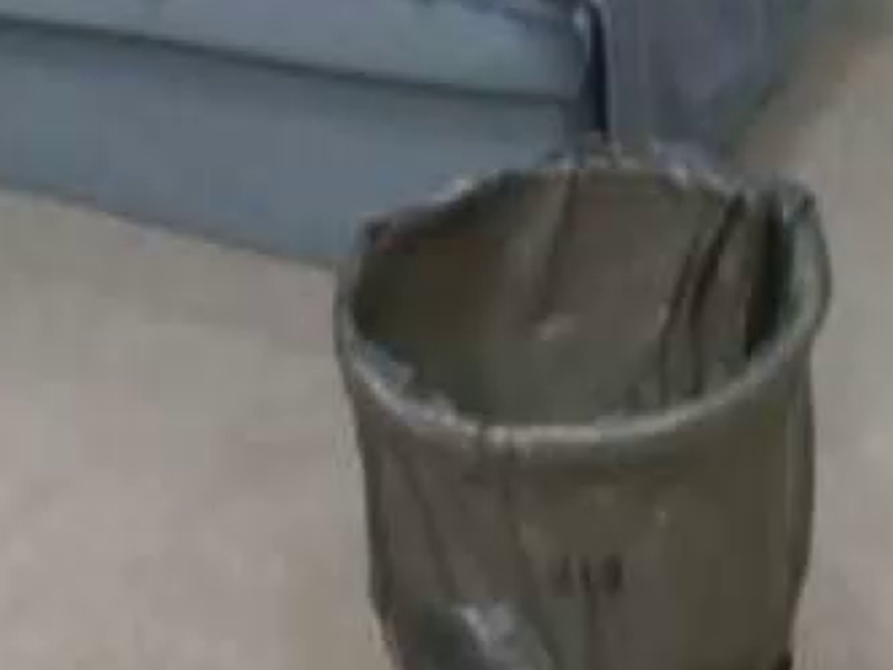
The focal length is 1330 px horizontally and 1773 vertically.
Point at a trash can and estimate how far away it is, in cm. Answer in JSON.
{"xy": [577, 333], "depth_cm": 80.2}
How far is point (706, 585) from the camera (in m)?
0.604
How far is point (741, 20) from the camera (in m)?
1.231
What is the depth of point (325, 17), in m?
1.183
